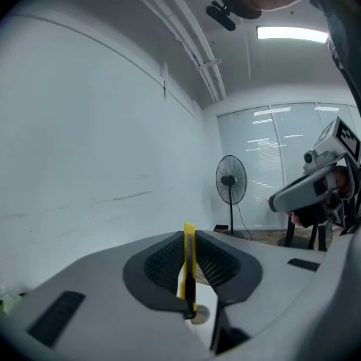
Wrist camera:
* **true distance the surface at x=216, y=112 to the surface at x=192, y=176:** 159 cm
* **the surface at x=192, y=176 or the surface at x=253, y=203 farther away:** the surface at x=253, y=203
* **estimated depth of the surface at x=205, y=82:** 137 cm
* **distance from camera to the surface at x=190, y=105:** 157 cm
